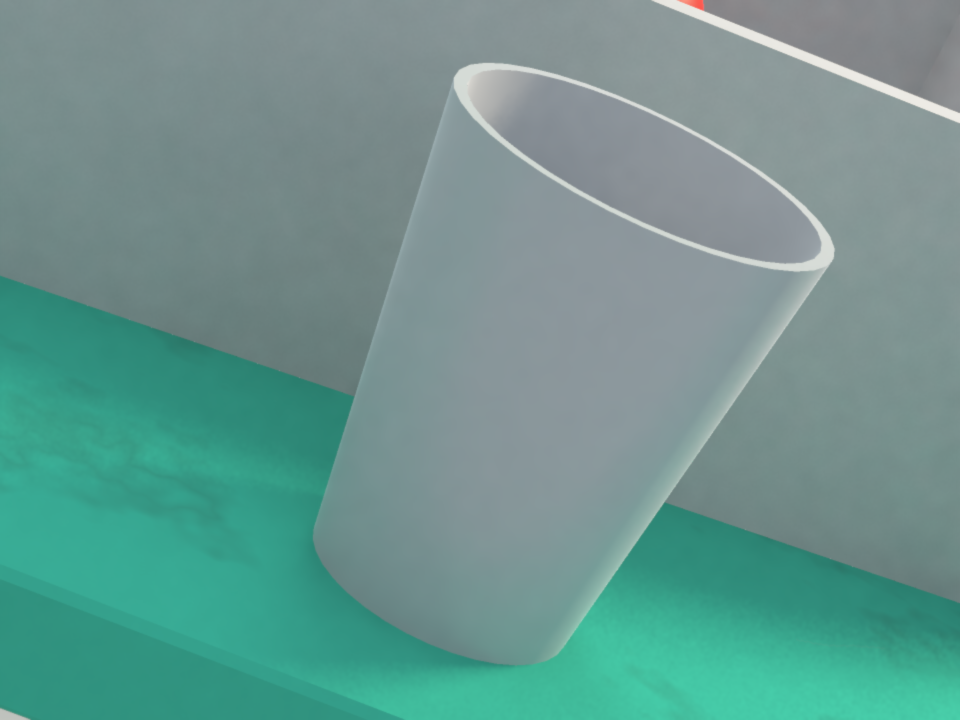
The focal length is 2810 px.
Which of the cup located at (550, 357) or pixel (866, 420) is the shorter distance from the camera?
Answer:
The nearer one is the cup located at (550, 357).
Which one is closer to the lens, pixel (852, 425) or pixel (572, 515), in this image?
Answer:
Pixel (572, 515), by the look of it.
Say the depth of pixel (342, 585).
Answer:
About 0.601m.
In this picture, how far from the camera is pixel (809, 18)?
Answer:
Around 0.982m.
